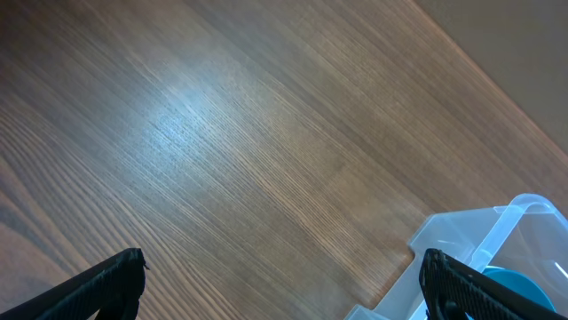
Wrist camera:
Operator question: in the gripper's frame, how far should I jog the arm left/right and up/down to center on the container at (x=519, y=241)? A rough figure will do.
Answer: Right 27 centimetres and down 15 centimetres.
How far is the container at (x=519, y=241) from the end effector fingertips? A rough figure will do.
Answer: Approximately 36 centimetres.
